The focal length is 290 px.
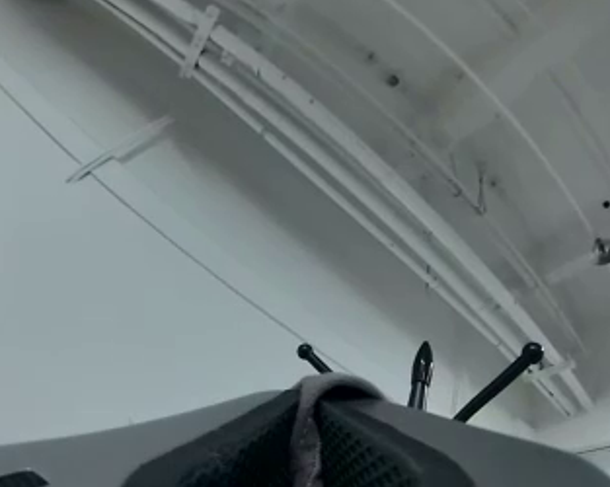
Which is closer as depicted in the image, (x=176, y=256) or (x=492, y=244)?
(x=176, y=256)

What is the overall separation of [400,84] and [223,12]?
137.6cm

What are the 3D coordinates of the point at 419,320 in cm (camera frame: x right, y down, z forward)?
(82.1, 55.1, 199.4)

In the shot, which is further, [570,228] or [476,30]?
[570,228]

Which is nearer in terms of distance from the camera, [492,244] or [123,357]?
[123,357]

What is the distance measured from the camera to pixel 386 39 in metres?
1.833

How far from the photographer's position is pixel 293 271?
1576 mm

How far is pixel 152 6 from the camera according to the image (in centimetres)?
123.9

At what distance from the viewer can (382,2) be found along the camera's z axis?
1.677 m

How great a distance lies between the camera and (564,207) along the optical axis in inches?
79.92

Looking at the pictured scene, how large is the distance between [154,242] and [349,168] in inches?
38.99

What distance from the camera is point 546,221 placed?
2177 millimetres

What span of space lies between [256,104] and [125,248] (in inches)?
35.33

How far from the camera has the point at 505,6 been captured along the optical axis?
140.2 centimetres

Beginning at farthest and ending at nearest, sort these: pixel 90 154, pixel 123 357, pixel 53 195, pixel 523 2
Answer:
pixel 523 2 → pixel 90 154 → pixel 53 195 → pixel 123 357

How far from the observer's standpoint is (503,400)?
6.954 ft

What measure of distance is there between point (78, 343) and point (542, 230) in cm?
329.0

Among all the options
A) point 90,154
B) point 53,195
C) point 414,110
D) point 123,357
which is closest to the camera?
point 123,357

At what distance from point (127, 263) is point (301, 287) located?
85.2 cm

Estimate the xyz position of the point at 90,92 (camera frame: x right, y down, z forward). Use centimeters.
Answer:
(-121.5, -85.7, 134.9)

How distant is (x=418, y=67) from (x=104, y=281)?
2327 mm

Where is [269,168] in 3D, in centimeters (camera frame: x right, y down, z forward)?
(-22.8, -48.8, 187.4)

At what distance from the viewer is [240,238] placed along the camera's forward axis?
4.886 ft
